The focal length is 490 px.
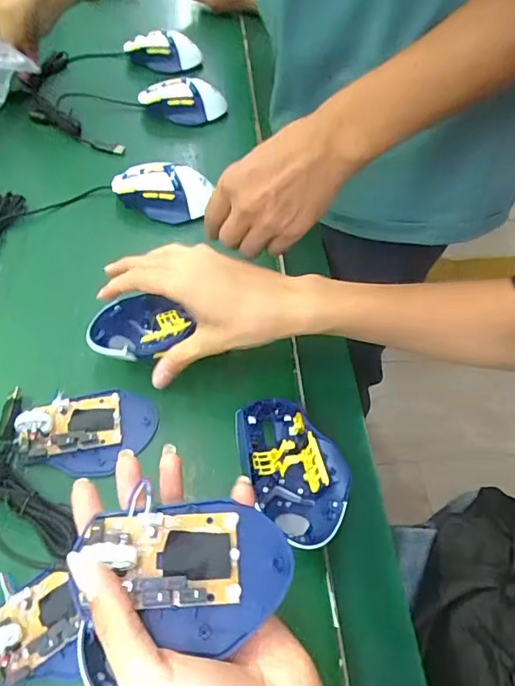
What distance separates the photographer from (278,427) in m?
0.41

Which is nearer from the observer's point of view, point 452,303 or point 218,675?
point 218,675

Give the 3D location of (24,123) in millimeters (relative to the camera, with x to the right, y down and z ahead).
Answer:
(-310, -293, 650)

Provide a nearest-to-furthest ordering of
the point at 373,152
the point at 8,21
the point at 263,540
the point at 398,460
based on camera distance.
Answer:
the point at 263,540 → the point at 373,152 → the point at 8,21 → the point at 398,460

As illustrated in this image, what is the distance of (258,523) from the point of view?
0.27 meters

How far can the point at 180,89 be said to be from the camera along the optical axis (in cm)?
66.3

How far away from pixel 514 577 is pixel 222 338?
0.898 ft

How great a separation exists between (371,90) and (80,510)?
33.1 centimetres

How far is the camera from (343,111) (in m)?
0.35

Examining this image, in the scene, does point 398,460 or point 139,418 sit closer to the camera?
point 139,418

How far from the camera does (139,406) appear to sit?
420 mm

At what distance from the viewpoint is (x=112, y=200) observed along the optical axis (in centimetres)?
56.1

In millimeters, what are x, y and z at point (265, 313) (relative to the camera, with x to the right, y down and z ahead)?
(6, -22, 355)

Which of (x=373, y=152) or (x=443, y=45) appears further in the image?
(x=373, y=152)

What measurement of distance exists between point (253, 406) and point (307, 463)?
2.43 inches

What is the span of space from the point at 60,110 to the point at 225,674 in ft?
2.22

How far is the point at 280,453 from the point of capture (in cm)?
39.1

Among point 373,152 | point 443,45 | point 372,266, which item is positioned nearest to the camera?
point 443,45

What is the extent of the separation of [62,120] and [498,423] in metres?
1.14

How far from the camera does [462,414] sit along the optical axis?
1.23m

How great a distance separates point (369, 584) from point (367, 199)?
1.092 feet

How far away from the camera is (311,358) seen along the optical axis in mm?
437

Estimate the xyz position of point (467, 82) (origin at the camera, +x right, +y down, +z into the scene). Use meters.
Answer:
(0.143, -0.177, 0.332)
